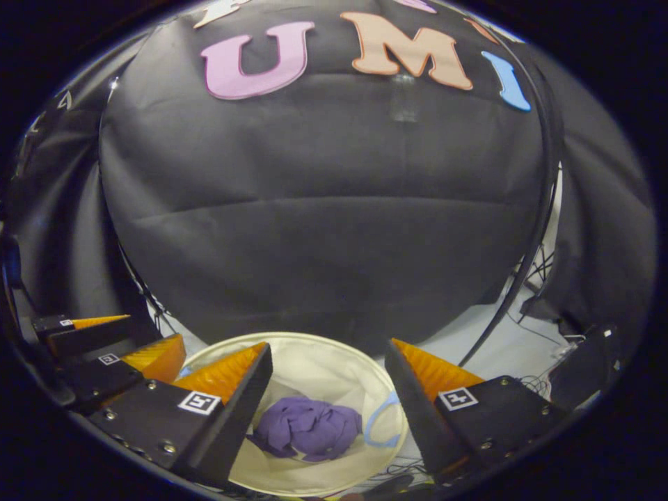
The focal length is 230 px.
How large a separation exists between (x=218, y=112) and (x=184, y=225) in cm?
32.5

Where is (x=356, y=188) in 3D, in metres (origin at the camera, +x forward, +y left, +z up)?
(0.477, -0.051, 0.156)

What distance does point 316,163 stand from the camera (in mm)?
445

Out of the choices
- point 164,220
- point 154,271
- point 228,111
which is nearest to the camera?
point 228,111

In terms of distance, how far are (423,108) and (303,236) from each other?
0.458m

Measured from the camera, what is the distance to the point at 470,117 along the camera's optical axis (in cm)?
38.4

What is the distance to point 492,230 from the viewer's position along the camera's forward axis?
1.761ft

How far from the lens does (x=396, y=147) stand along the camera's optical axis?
17.09 inches

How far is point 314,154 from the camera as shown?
43.6 cm

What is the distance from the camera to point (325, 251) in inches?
21.38

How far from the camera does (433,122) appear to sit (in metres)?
0.400

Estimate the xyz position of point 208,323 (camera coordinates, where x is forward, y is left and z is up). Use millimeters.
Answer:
(636, 429, -284)

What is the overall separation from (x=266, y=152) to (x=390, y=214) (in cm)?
32.3

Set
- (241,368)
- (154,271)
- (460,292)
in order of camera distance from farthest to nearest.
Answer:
1. (460,292)
2. (154,271)
3. (241,368)

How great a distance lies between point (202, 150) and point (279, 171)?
0.199 meters

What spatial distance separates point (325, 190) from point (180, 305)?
23.47 inches

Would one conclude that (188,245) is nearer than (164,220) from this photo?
No

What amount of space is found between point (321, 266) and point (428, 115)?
505mm

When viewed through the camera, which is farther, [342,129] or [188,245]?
[188,245]

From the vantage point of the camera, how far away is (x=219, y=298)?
1.941 feet

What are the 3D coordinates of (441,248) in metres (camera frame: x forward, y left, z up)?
(0.557, -0.293, 0.009)

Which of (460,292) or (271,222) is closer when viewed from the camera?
(271,222)

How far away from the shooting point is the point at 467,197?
1.603ft
